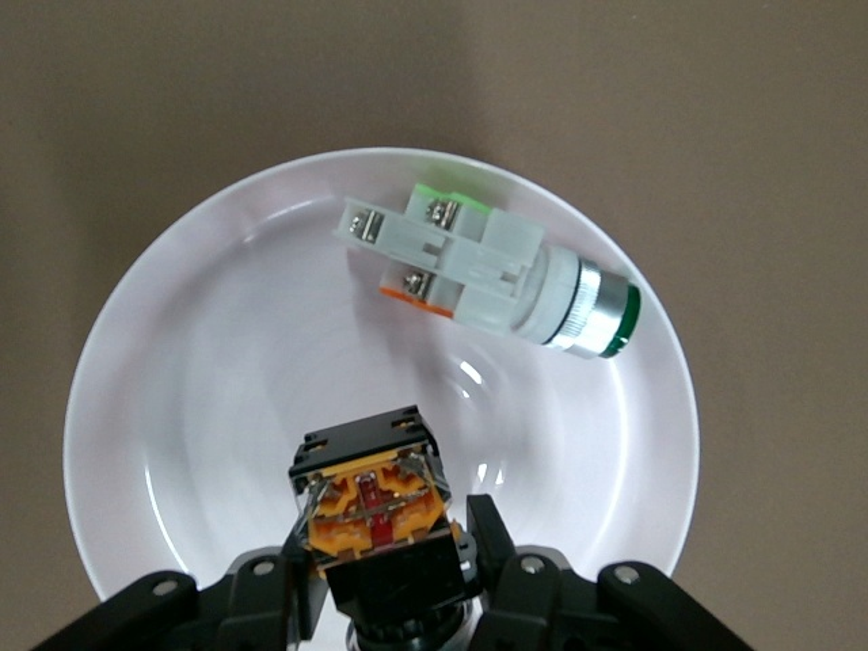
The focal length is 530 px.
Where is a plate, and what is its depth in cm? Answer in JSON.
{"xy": [248, 335], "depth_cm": 15.9}
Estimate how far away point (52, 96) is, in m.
0.151
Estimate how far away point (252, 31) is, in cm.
15.2
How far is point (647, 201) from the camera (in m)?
0.166
